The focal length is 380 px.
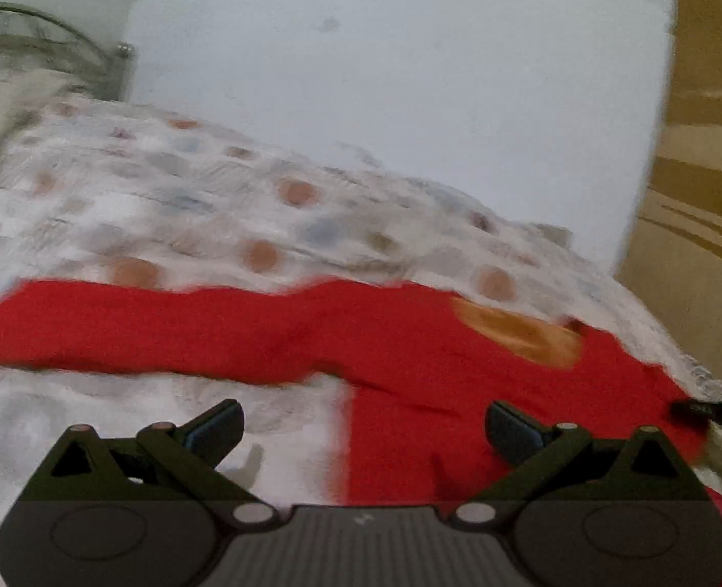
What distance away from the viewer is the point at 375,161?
1.357 metres

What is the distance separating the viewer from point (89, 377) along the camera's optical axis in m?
0.203

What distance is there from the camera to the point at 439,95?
1241 mm

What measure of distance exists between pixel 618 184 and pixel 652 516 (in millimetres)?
1632

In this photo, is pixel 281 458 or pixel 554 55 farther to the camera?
pixel 554 55

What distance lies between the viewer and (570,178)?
4.166 feet

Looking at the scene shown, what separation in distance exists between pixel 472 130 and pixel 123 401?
1384mm

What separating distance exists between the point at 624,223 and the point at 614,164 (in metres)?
0.250

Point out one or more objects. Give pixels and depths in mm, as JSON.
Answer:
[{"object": "patterned bedspread", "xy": [156, 212], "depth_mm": 387}, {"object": "small red garment", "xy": [238, 330], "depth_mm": 280}, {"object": "white wall", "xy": [386, 59], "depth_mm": 1215}]

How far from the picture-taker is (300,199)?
49.4 cm

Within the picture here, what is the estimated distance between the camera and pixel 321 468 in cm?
20.6

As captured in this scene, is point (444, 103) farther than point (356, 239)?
Yes

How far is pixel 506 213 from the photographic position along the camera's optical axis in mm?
1358

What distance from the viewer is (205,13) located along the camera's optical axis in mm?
1185

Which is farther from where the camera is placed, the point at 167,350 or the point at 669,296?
the point at 669,296

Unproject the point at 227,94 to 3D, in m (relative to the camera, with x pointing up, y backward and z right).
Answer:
(0.809, -1.313, -0.539)

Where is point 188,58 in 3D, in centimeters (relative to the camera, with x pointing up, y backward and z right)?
(101.0, -126.3, -73.3)

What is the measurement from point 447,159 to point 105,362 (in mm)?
1327
